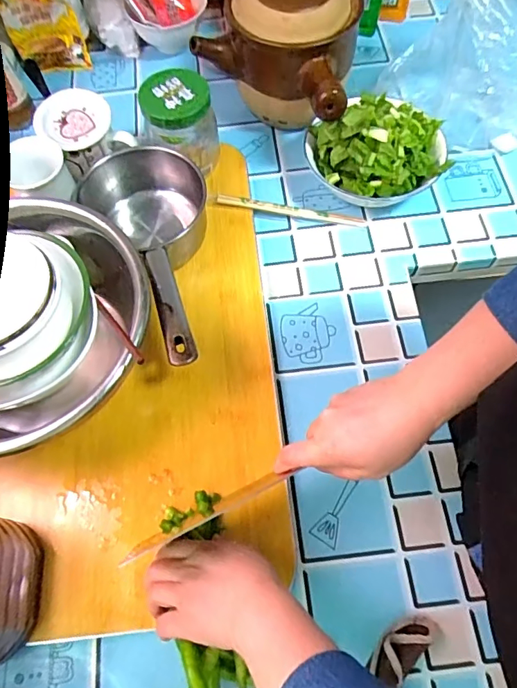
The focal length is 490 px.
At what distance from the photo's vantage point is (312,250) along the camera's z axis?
639 millimetres

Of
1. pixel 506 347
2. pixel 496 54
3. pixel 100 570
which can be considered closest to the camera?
pixel 506 347

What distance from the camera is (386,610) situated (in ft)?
1.523

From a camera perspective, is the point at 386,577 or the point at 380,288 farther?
the point at 380,288

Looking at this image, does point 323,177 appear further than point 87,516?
Yes

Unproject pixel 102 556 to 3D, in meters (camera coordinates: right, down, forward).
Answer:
(-0.152, 0.208, 0.482)

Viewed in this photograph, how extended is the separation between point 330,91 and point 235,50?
0.154m

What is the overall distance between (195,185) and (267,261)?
0.459ft

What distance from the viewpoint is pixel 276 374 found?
56.8 centimetres

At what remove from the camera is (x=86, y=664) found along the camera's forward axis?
1.509 ft

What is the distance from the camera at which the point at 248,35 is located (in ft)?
1.994

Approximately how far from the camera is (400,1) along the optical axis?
2.668 feet

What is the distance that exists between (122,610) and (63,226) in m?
0.402

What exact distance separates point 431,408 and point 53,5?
2.648ft

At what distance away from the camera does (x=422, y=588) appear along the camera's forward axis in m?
0.472

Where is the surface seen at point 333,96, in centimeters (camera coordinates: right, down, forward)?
(8.8, -29.3, 58.0)

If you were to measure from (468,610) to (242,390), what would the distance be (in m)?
0.306

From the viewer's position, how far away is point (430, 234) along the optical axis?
64.7 cm

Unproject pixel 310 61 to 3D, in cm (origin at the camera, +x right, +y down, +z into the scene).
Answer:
(6.3, -34.6, 60.1)

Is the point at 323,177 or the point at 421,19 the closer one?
the point at 323,177

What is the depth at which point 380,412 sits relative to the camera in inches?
14.30

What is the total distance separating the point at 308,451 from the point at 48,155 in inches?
19.31

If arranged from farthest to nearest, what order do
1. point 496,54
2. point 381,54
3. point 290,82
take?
point 381,54, point 290,82, point 496,54
